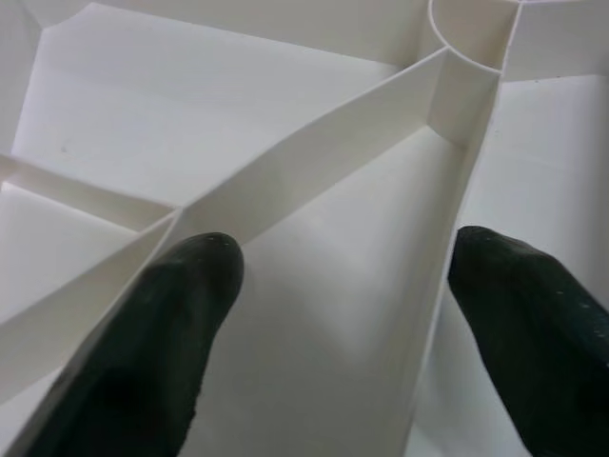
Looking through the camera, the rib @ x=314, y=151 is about 0.118 meters away.
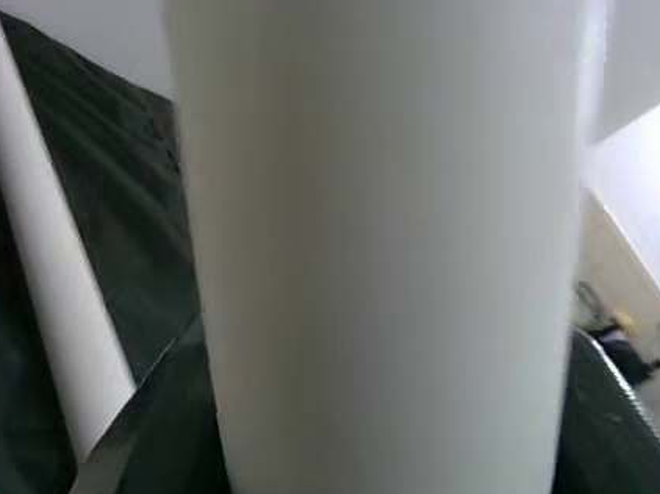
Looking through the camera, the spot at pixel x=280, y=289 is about 0.053 meters away.
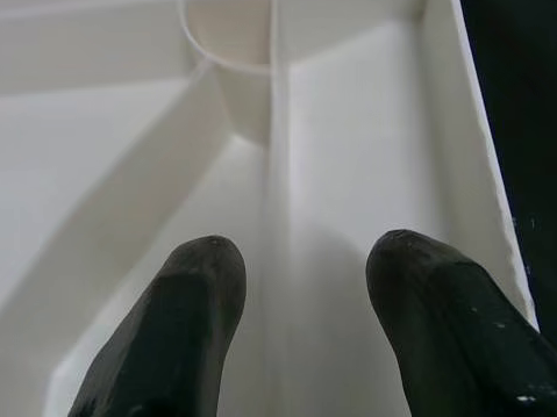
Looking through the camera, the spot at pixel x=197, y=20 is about 0.152 meters away.
